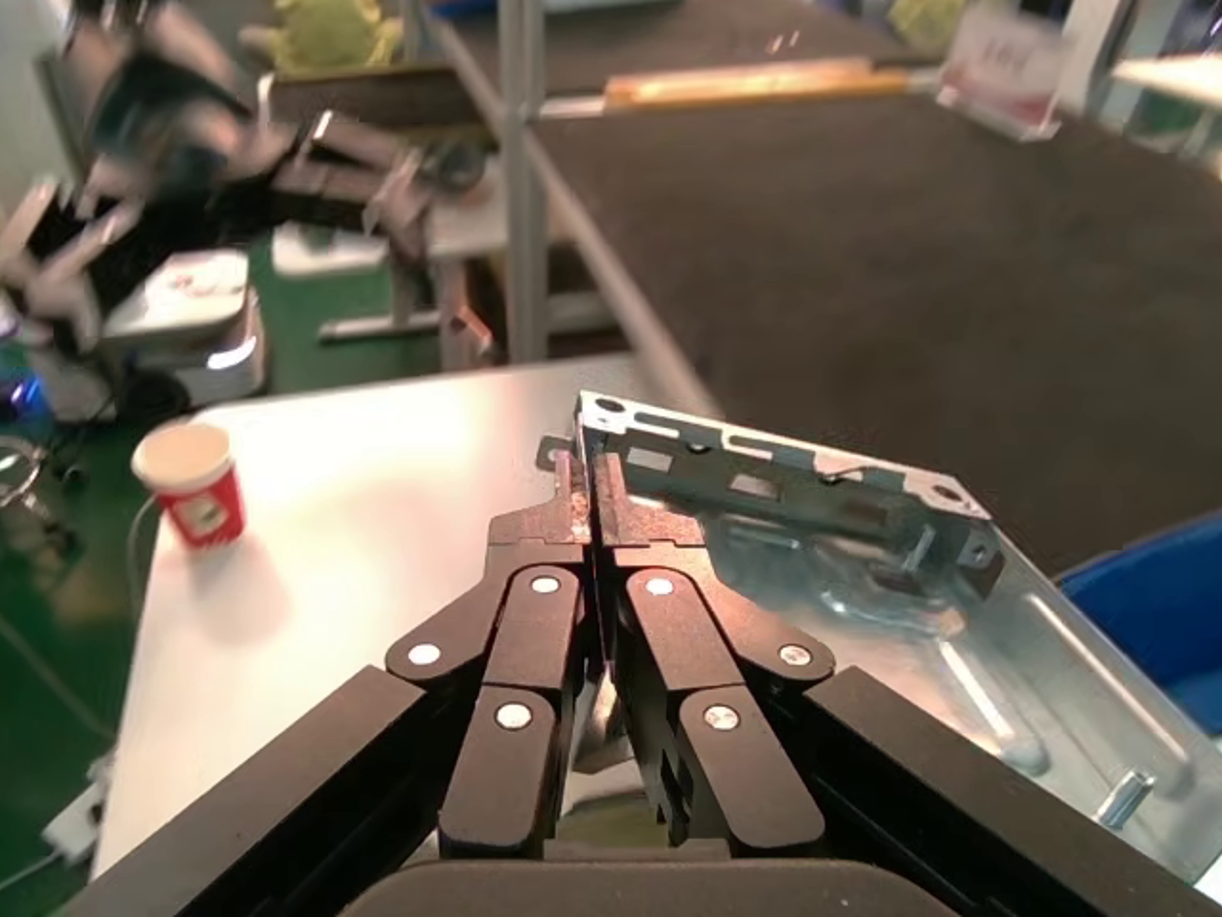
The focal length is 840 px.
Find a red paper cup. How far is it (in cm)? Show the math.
Position in the image: (180, 457)
Endpoints: (175, 425), (200, 546)
Size in pixels = sqrt((200 - 175)**2 + (546 - 425)**2) = 124 px
Actual size ~ 10.4 cm
Distance = focal length * actual size / size in pixels = 840 * 10.4 / 124 = 70.5 cm
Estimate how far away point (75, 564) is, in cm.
169.0
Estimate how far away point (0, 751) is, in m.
1.383
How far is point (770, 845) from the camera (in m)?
0.072
